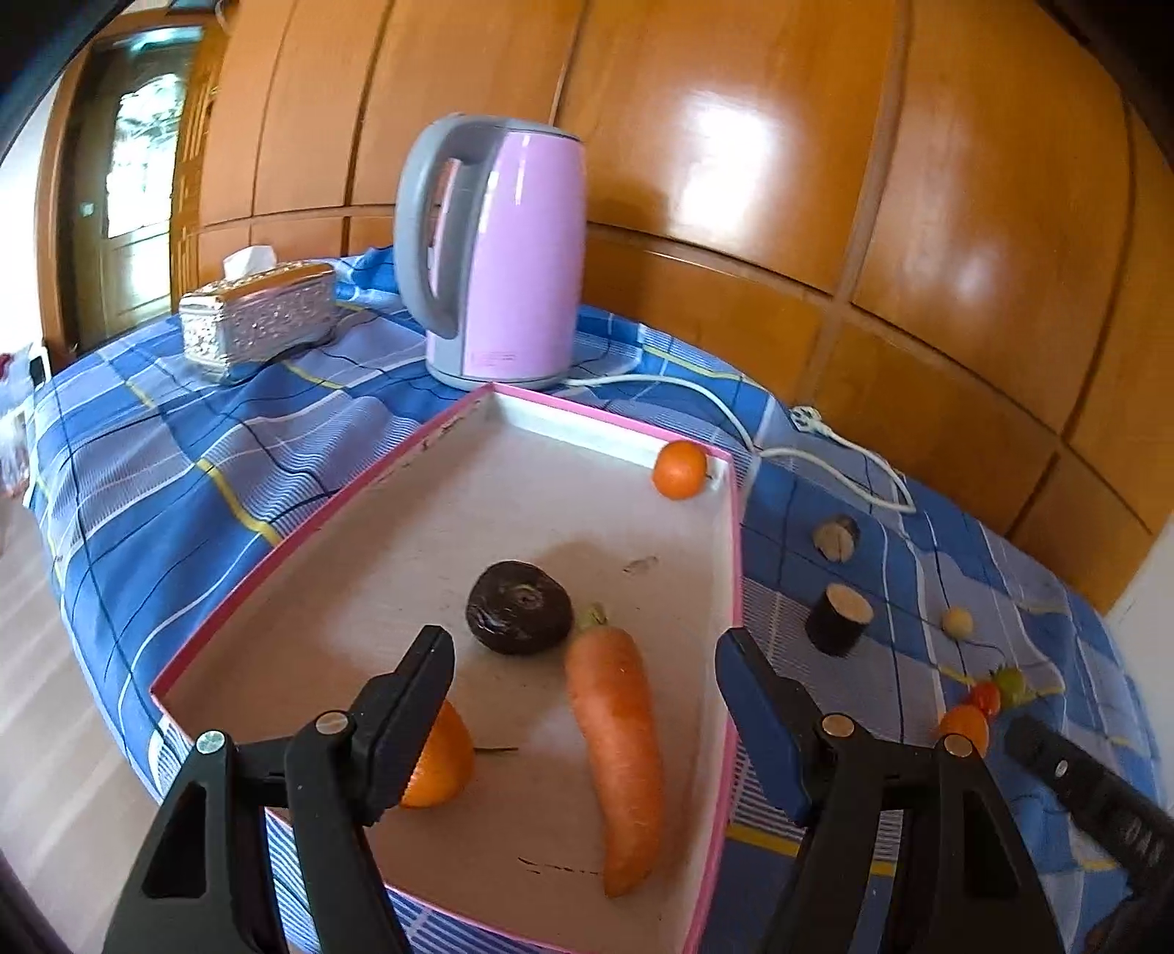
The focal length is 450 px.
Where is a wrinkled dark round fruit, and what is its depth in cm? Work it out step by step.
Location: (520, 607)
Edges: (496, 652), (544, 572)
Span in pixels = √((544 - 496)² + (652 - 572)²) = 93 px
Real span ≈ 3.9 cm
Distance from the camera = focal length × real span / span in pixels = 450 × 3.9 / 93 = 18.9 cm
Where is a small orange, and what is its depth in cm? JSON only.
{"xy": [437, 764], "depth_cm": 10.8}
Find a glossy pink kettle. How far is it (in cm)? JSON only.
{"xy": [506, 265], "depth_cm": 31.5}
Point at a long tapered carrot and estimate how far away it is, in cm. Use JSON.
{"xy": [621, 741], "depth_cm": 13.3}
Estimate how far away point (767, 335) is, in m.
0.47
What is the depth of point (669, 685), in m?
0.18
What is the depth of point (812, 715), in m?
0.07
